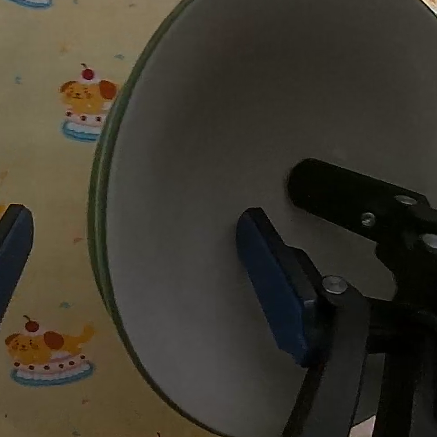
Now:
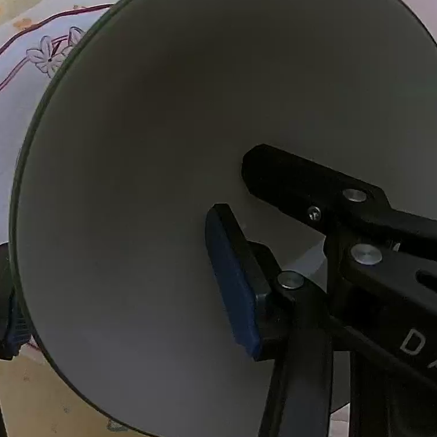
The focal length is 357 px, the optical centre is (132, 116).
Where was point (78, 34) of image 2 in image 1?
hidden
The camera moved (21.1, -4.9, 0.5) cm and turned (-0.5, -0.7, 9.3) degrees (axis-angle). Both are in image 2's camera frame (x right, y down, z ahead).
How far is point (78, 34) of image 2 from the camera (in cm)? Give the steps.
Match in image 1: hidden, so can't triangulate
Depth by eye: about 17.4 cm
